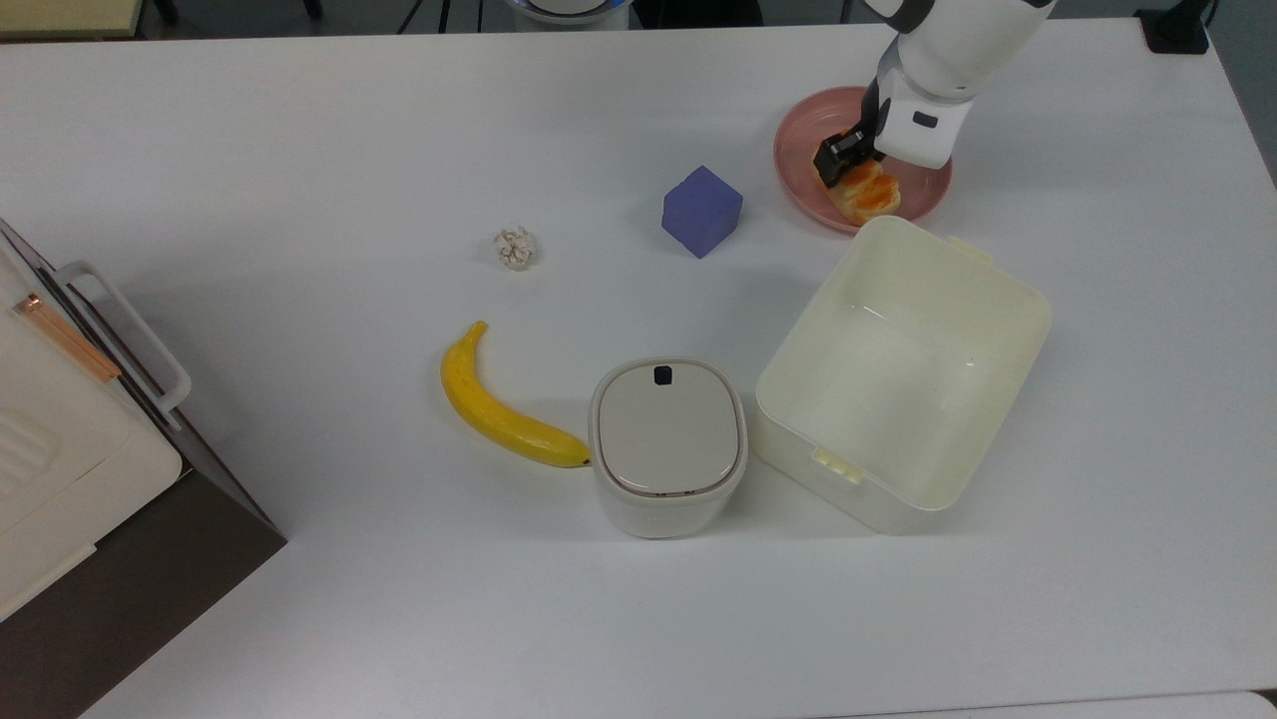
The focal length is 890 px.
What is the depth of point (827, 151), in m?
0.888
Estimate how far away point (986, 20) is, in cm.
66.9
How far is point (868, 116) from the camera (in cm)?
85.2
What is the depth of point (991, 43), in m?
0.687
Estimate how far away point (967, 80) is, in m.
0.742
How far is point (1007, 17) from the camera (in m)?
0.661
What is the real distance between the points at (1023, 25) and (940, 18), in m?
0.062
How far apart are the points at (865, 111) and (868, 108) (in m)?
0.007
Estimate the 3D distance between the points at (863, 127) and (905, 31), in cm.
13.5
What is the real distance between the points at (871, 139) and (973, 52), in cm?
18.0
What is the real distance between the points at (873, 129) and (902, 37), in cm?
11.0
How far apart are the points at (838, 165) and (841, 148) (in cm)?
2.3
